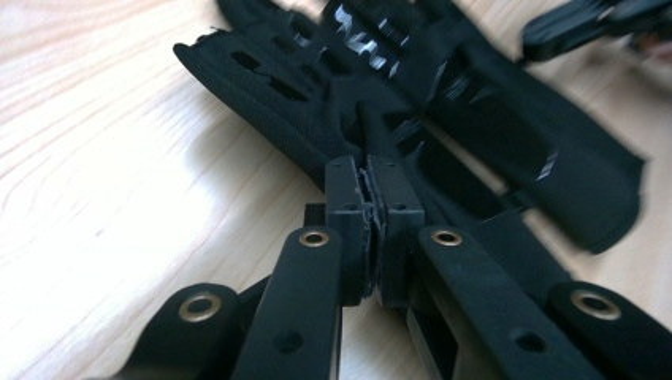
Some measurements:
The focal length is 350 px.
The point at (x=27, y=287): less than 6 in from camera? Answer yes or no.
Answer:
yes
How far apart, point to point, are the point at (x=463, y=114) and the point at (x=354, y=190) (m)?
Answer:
About 0.116 m.
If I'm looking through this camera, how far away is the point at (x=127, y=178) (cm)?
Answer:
About 12.9 cm from the camera.
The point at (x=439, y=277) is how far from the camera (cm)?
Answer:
That's 6.4 cm.
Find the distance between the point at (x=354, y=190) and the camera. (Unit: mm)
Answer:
The point at (x=354, y=190) sits about 91 mm away.
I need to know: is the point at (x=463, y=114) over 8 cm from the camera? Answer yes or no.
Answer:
yes
